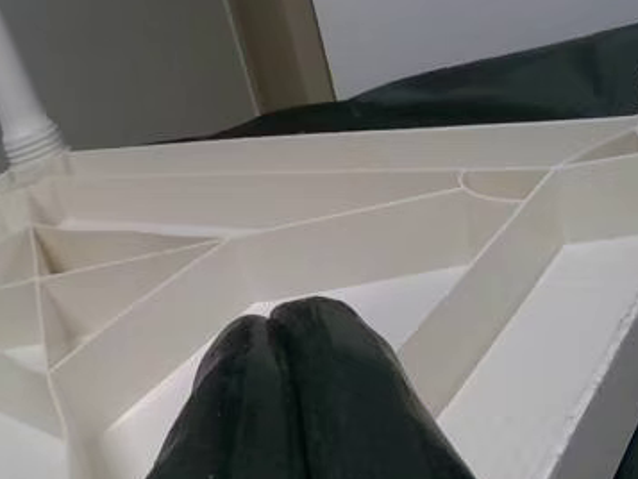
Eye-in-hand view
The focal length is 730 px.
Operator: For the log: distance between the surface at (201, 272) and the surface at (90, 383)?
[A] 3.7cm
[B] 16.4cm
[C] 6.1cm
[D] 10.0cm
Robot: [C]
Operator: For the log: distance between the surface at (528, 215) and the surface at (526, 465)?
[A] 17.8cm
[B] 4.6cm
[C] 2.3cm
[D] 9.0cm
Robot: [D]
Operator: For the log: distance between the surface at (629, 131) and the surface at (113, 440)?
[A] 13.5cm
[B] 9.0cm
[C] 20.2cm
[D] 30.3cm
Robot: [C]
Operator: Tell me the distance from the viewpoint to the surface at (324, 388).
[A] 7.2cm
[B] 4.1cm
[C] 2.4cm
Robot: [A]
